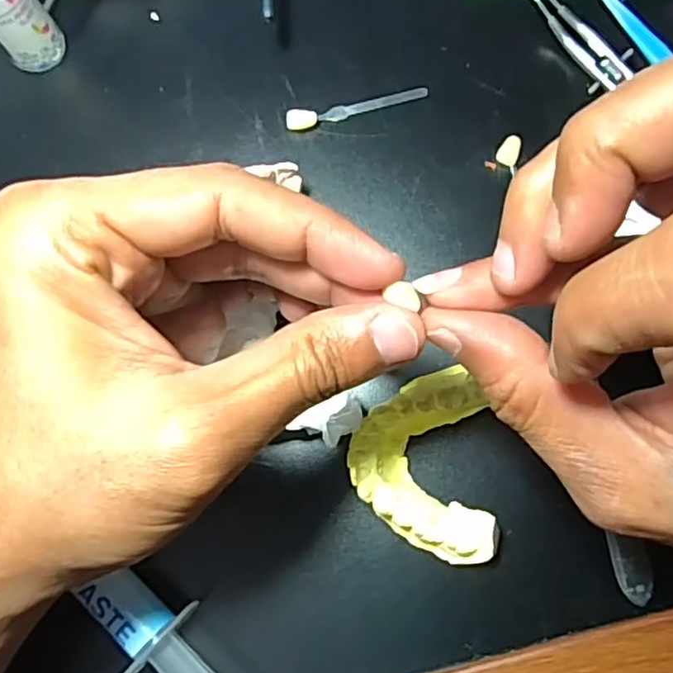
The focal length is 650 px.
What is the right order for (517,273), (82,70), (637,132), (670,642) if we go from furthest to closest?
(82,70) > (670,642) > (517,273) > (637,132)

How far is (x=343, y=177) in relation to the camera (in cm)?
25.5

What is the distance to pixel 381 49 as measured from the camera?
0.871 feet

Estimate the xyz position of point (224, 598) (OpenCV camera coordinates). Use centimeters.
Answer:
(-3.7, 8.9, 22.7)

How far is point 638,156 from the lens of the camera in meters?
0.111

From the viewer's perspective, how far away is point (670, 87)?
0.106 m

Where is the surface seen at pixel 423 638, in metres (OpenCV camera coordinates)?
(0.031, 0.104, 0.223)

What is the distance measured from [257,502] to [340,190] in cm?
12.1

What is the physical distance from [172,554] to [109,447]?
0.098 metres

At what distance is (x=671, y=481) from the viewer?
0.455 feet

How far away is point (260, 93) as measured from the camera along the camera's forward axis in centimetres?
26.4

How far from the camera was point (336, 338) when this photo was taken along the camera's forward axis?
15.6cm

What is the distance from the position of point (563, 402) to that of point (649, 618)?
0.393ft

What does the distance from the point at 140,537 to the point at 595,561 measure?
0.155 meters

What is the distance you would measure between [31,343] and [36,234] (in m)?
0.024

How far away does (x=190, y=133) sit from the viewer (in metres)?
0.263

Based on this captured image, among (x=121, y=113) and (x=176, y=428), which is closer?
(x=176, y=428)

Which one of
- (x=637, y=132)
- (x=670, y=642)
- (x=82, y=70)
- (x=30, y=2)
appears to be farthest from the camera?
(x=82, y=70)

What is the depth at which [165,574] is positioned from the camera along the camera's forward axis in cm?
22.4

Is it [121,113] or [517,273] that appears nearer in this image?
[517,273]

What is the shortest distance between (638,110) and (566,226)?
0.95 inches

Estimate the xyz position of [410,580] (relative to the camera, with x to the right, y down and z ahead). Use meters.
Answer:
(0.027, 0.085, 0.227)
